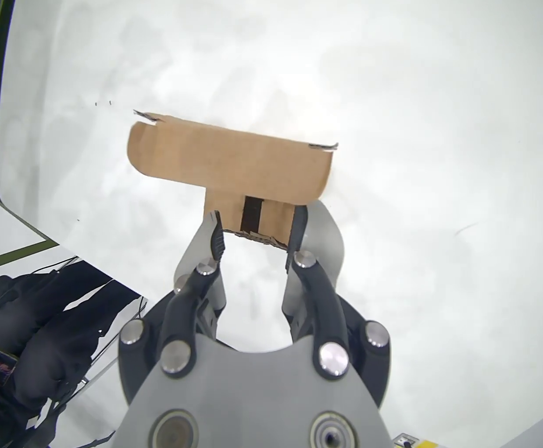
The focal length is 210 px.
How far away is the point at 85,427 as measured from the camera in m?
1.665

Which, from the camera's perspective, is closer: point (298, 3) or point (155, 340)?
point (155, 340)

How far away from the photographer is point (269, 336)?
1.000ft

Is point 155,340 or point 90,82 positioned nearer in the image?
point 155,340

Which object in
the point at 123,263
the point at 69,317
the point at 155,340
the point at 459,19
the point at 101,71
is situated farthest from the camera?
the point at 69,317

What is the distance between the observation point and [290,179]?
7.3 cm

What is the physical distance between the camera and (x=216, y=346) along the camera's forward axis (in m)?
0.061

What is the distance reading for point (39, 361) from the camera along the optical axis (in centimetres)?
51.5

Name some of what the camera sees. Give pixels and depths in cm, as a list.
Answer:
- small brown cardboard carton (230,165): 7.6 cm

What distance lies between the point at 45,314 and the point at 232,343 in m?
0.646

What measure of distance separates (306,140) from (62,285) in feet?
2.797

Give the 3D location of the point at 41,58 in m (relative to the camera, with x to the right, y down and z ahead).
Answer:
(-0.310, -0.225, 0.226)

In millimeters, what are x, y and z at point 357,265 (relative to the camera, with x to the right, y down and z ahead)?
(97, 50, 251)

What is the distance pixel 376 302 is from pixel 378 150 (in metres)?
0.178

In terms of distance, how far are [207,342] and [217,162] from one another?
6.0 cm

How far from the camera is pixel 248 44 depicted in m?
0.196

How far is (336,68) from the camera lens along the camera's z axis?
193mm

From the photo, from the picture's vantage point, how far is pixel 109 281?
29.59 inches
